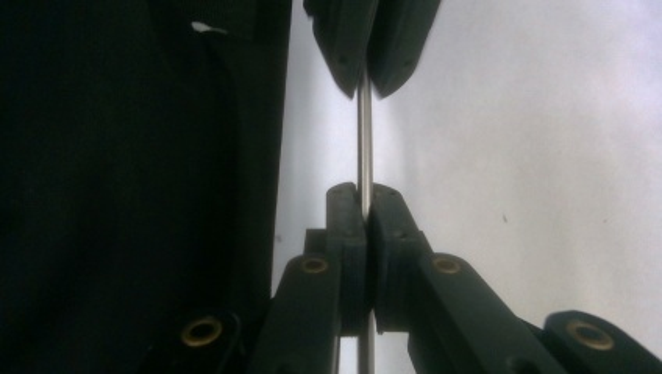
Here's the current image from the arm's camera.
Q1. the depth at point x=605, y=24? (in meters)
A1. 0.199 m

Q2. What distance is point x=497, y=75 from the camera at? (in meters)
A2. 0.184 m

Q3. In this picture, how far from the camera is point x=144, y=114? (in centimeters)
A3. 17.4 cm

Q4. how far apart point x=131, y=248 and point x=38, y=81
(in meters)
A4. 0.090 m

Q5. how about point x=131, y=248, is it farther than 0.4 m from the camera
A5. no

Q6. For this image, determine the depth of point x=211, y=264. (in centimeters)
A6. 16.9 cm

